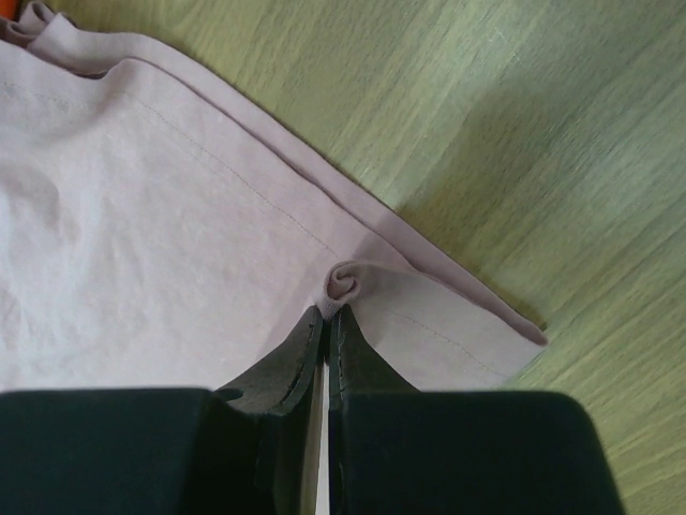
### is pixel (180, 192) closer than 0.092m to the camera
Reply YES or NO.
NO

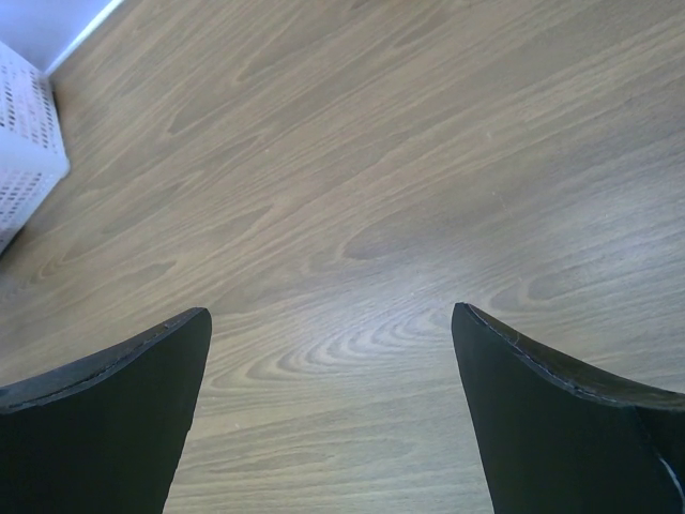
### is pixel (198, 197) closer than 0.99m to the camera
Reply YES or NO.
YES

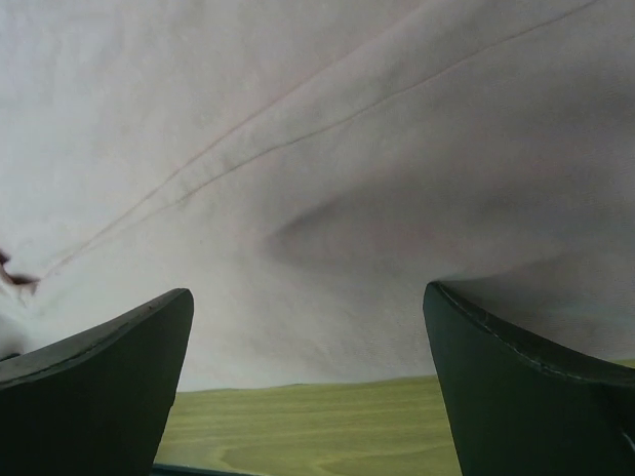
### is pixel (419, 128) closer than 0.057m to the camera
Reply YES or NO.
NO

